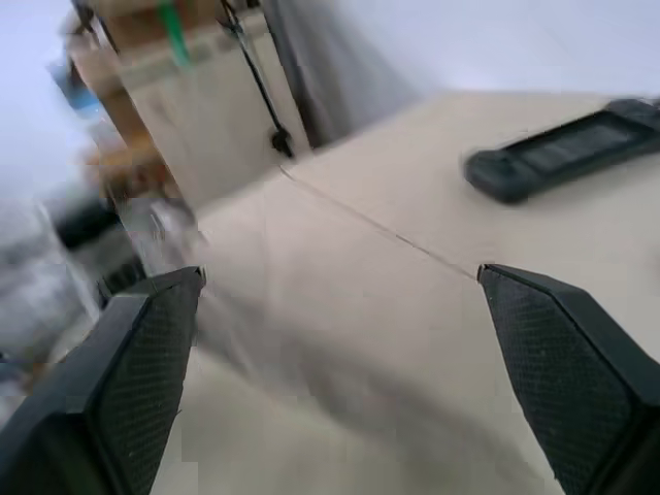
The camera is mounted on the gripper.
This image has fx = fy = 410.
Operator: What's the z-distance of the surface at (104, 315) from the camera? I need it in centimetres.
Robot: about 7.2 cm
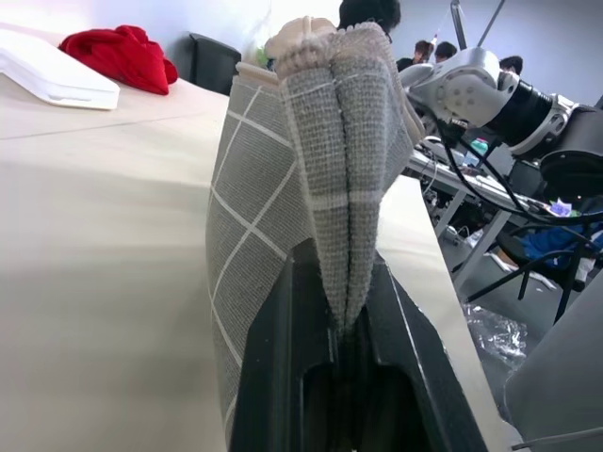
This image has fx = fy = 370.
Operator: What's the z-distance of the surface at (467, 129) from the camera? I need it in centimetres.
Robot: about 36.0 cm
